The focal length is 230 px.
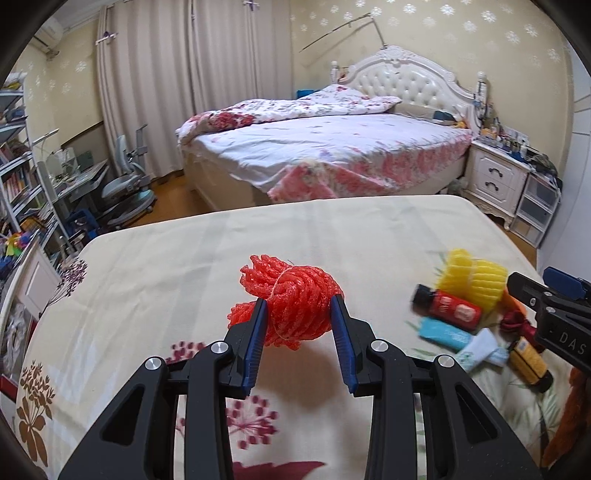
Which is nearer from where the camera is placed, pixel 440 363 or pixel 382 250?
pixel 440 363

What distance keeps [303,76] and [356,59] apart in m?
0.91

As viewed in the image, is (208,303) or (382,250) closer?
(208,303)

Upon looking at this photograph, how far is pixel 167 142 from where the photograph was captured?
6.786 feet

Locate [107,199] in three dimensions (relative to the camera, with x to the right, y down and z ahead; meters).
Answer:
(-1.719, -0.438, 1.456)

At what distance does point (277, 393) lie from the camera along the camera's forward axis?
0.461ft

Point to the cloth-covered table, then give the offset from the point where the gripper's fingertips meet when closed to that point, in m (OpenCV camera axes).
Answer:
(184, 266), offset (-0.139, -0.013, 0.120)

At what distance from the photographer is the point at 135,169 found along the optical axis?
150.2cm

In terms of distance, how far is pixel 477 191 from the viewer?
4.414ft

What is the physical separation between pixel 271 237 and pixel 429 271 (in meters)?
0.19

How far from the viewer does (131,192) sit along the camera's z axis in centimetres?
155.2

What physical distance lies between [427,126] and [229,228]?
58.96 inches

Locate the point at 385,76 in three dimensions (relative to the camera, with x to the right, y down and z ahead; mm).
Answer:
(909, -1817, 1752)

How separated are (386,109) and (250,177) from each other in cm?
161.2

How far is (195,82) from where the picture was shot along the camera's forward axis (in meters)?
1.84

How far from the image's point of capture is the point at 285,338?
0.391 feet

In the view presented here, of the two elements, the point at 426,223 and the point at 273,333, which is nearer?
the point at 273,333

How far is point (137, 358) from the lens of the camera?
15.5cm
